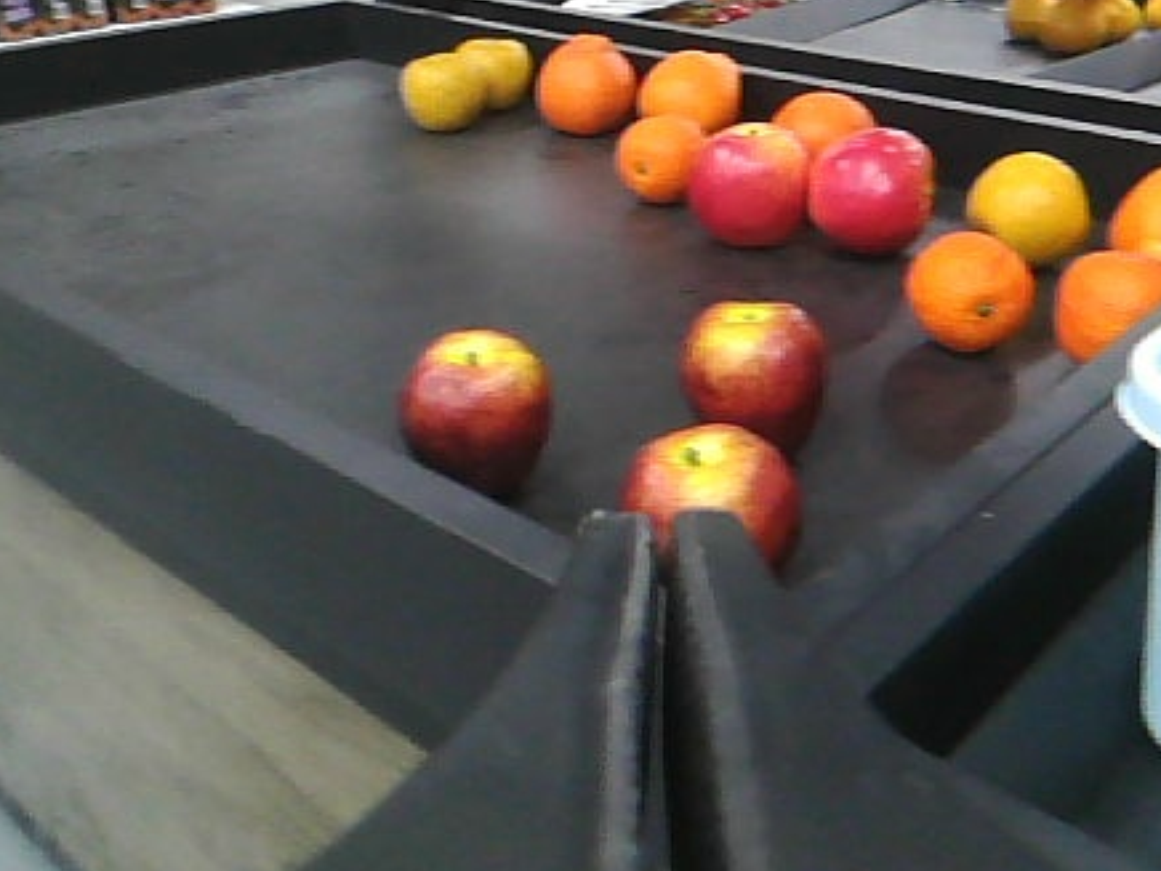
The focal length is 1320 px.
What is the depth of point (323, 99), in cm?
144.0
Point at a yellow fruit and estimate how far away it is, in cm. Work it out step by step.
Position in the image: (1026, 201)
Edges: (983, 171), (1088, 239)
Span in pixels = √((1088 - 983)² + (239 - 171)²) = 125 px
Physical span ≈ 8.7 cm
Distance from the camera = focal length · physical span / span in pixels = 1320 · 8.7 / 125 = 91.9 cm
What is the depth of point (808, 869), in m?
0.07
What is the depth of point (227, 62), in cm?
152.0
